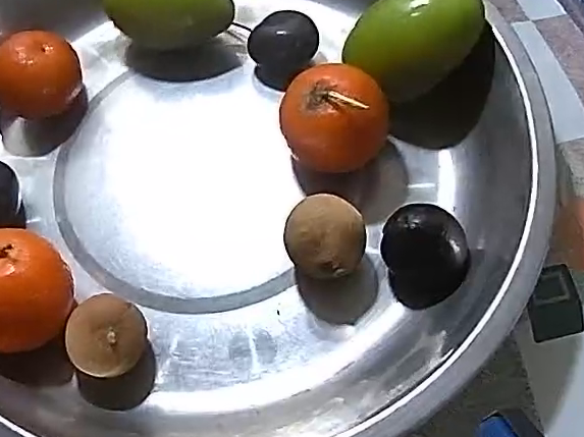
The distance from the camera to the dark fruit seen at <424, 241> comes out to 18 centimeters.
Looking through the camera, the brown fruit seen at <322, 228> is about 19 centimeters away.
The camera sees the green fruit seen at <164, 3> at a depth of 23 centimeters.
